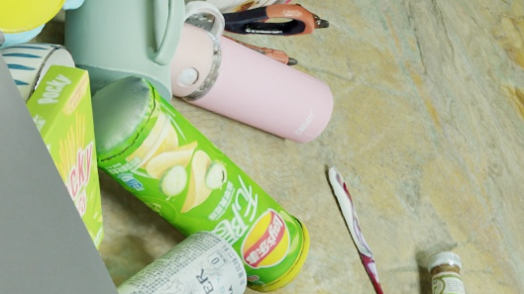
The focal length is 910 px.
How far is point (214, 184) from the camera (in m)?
0.653
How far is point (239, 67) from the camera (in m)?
0.782
